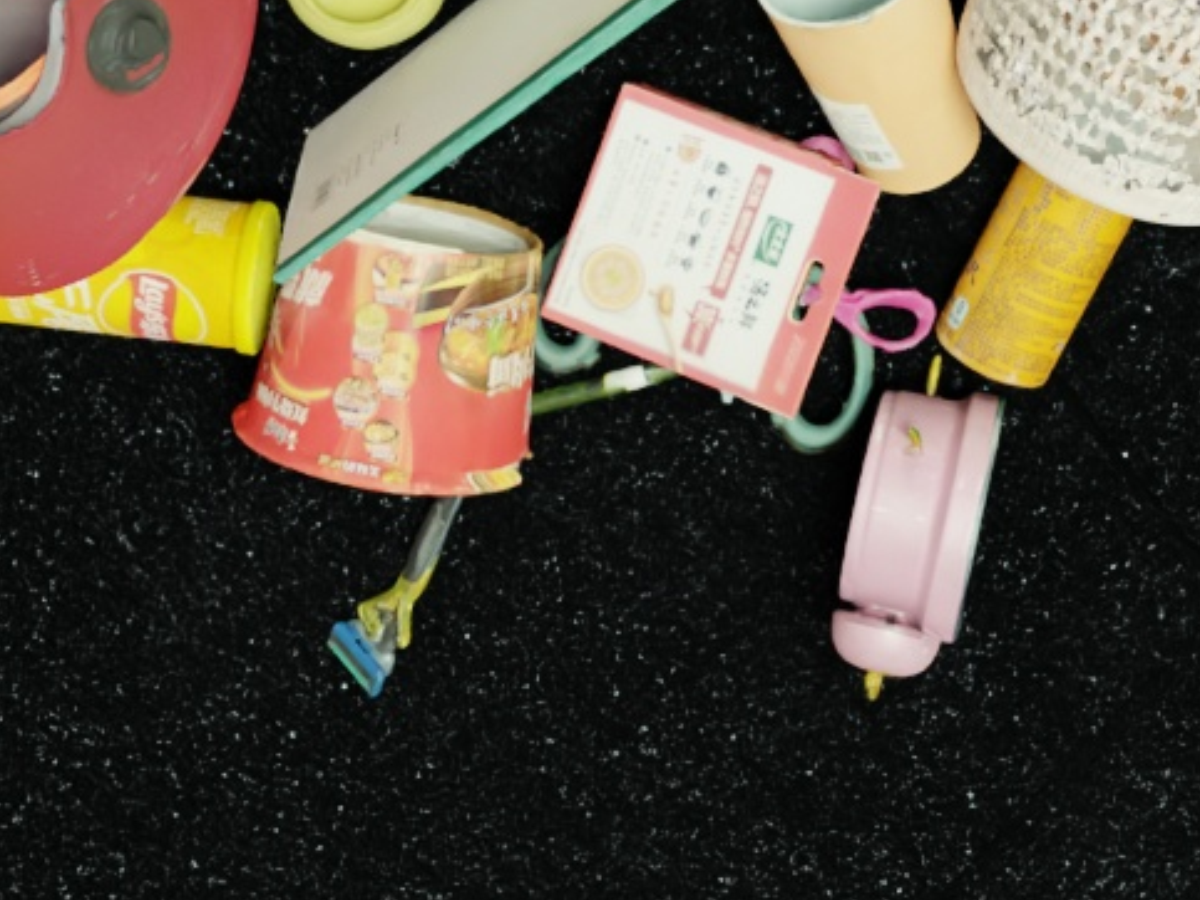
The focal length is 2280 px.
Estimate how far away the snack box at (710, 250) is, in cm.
102.5
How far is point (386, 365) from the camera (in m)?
0.98
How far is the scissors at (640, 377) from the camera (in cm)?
107.5
